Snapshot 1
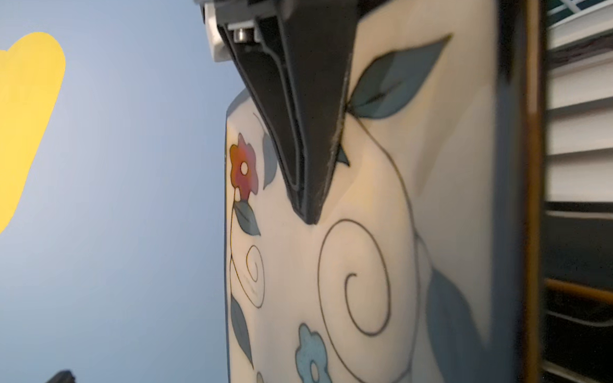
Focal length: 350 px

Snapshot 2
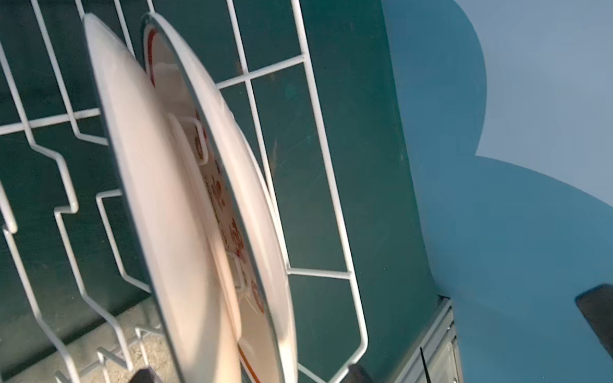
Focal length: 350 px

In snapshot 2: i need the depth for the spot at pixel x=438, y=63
54.9 cm.
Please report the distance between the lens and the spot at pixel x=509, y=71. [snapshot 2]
51.4 cm.
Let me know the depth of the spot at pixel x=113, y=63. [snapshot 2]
9.4 cm.
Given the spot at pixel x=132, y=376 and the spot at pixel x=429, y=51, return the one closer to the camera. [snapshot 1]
The spot at pixel x=429, y=51.
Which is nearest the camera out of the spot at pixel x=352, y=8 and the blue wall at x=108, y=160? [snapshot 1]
The spot at pixel x=352, y=8.
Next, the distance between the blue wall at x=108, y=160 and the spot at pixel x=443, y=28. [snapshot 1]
45.0 cm.
